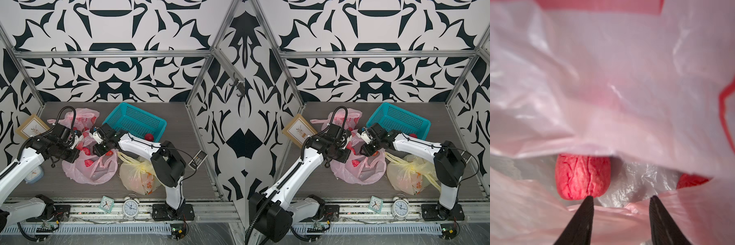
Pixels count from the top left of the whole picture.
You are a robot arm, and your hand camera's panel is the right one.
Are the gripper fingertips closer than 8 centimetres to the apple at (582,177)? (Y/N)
Y.

